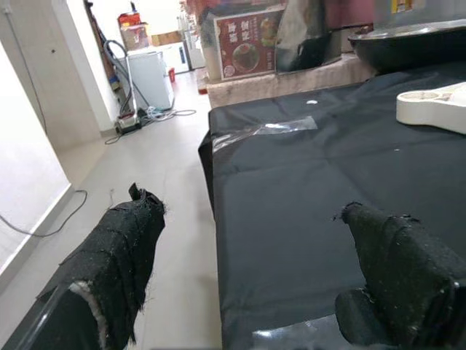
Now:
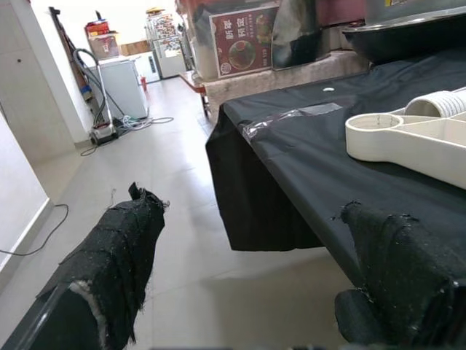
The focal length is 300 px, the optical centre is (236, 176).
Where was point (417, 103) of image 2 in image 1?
moved
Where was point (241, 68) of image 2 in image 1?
[245, 71]
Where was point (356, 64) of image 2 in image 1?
[365, 70]
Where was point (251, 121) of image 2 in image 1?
[222, 134]
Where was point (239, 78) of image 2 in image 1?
[242, 81]
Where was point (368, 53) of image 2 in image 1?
[372, 62]
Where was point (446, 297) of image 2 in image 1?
on the gripper
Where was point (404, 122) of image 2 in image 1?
moved
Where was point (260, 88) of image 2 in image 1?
[262, 92]
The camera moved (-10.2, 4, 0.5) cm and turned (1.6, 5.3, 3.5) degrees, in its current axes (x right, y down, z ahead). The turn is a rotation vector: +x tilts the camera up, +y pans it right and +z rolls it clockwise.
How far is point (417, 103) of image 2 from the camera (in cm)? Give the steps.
Same point in image 1: it moved, so can't triangulate
Estimated depth ≈ 32.1 cm
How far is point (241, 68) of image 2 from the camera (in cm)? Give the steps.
Same point in image 1: (245, 71)
Lens distortion: small
Without the rotation = (245, 71) rotated by (-1.6, -5.3, -3.5) degrees = (211, 81)
Shift in x = 211 − 241 = -30 px
Pixels from centre = 211 − 236 = -25 px
Depth = (focal length × move right − pixels from centre × move ahead) ÷ shift = (300 × (-10.2) − (-25) × 0.5) ÷ (-30) = (-3060 − (-12.5)) ÷ (-30) = -3047.5 ÷ (-30) = 101.6 cm
